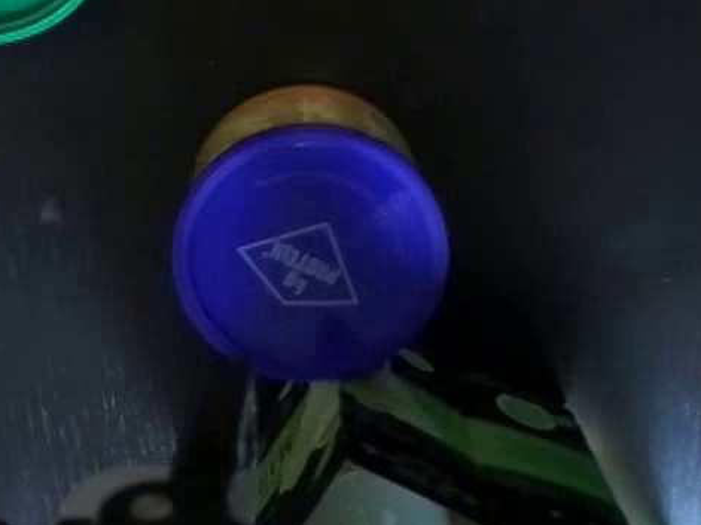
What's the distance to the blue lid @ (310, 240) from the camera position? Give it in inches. I'd say 13.5 in.
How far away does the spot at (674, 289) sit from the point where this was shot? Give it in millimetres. I'd say 430 mm.
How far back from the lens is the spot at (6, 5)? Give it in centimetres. I'd estimate 31.0 cm.
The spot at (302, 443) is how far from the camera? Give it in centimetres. I'd say 36.0 cm.
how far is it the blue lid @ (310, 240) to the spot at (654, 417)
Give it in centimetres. approx 18.9 cm
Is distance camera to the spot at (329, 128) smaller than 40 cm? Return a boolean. true
